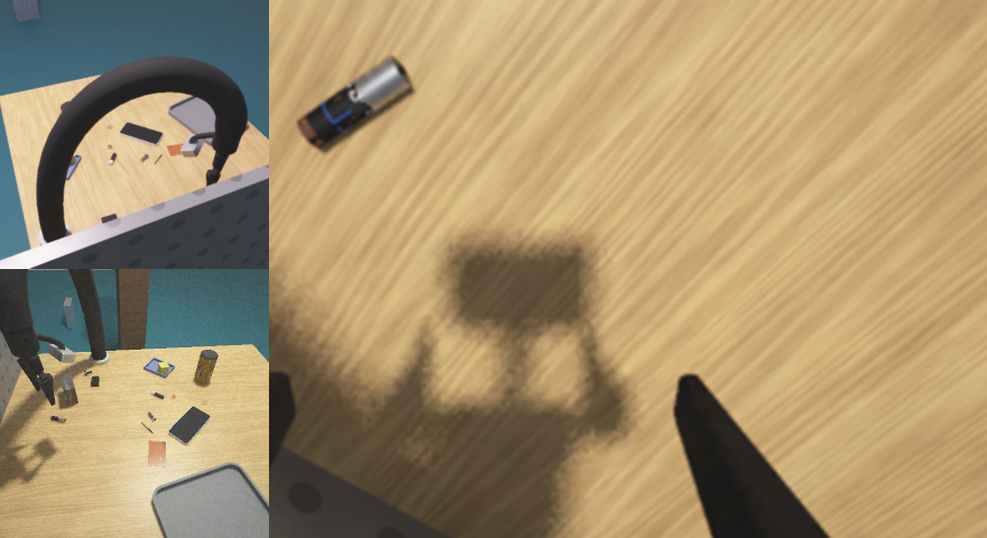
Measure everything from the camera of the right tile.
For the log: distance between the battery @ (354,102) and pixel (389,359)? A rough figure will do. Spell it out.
thirteen centimetres

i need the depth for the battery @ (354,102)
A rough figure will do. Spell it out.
twenty-three centimetres

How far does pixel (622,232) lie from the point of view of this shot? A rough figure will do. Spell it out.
twenty-nine centimetres

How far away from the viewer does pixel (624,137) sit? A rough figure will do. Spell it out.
twenty-seven centimetres

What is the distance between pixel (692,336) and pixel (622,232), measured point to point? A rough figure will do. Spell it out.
seven centimetres

